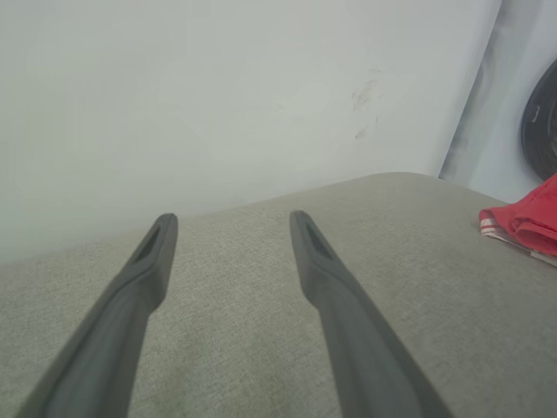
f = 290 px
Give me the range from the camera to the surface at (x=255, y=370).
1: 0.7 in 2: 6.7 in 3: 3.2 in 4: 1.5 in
2
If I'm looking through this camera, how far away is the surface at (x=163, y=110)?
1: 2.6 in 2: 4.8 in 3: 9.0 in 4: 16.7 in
4
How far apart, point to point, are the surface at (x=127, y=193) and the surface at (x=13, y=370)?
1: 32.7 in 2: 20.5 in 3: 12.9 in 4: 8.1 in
3
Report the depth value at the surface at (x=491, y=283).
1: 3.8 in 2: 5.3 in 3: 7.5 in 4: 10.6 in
4
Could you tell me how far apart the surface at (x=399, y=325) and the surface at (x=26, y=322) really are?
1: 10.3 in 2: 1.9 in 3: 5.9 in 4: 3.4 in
1
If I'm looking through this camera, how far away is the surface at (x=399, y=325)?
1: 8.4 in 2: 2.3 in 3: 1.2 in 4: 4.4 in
1
